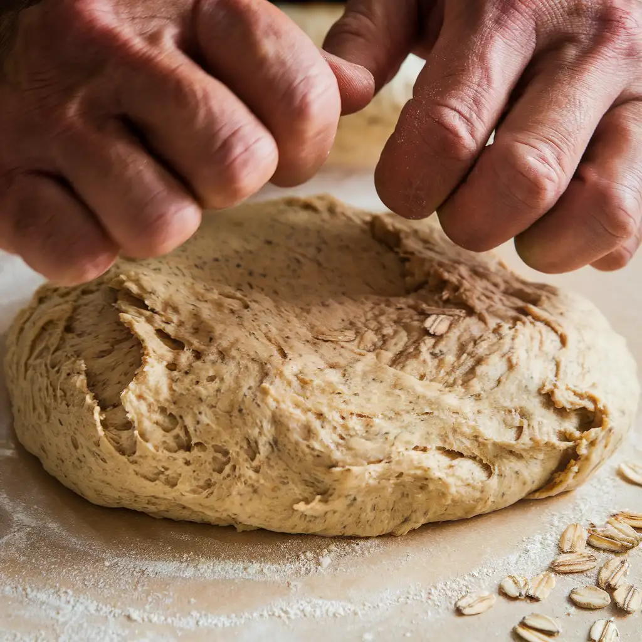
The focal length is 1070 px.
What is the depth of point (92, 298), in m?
0.397
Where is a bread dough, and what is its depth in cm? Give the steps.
Pixel: (316, 376)
Opposite edges: (5, 367), (635, 380)
Apparent size = sqrt((635 - 5)^2 + (380 - 367)^2) = 630 px
Actual size: about 21.5 cm
Depth = focal length * actual size / apparent size = 1070 * 21.5 / 630 = 36.5 cm
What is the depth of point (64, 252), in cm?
30.2
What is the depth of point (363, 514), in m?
0.354
